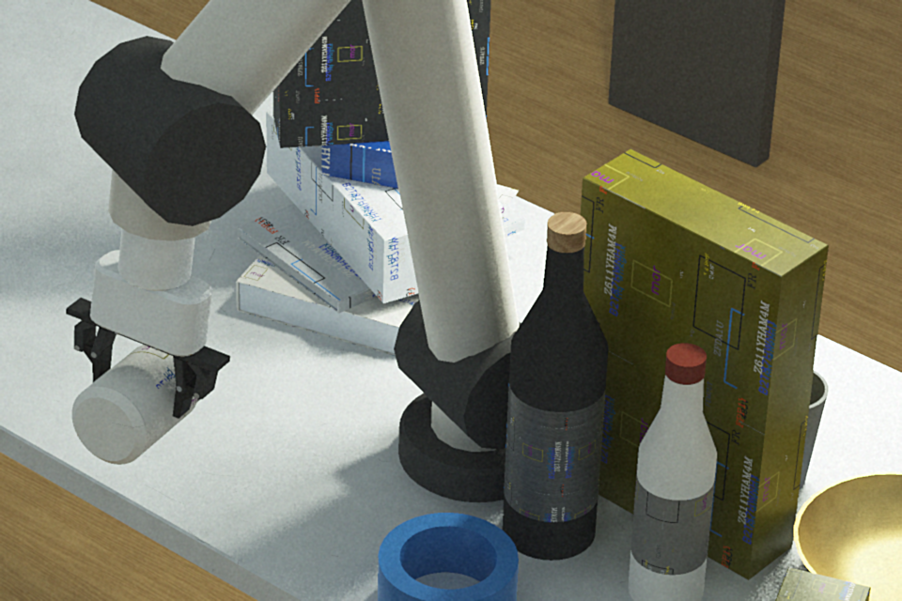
1. Can you measure the bottle near (x=555, y=408) to the box near (x=722, y=304)? (Unit: m) Number only.
0.15
2. Determine whether the point at (x=305, y=160) or the bottle near (x=555, y=408) is closer to the camera.
bottle near (x=555, y=408)
3. The box near (x=722, y=304) and the point at (x=859, y=340): which one is nearer to the camera?
box near (x=722, y=304)
4. What depth would a depth sensor at the camera report for the jar near (x=128, y=407)? (Unit: m) Number only.
2.20
5. Say the depth of the point at (x=555, y=509). (Unit: m) Number only.
2.36
6. How far back from the lens is the point at (x=661, y=382)? (Unit: m) Number only.
2.35
7. How far from the camera would you say the point at (x=507, y=577) is? (Unit: m) Number only.
2.30
8. Distance from the point at (x=802, y=476) to the jar near (x=128, y=407)? (Unit: m) Number only.
0.60
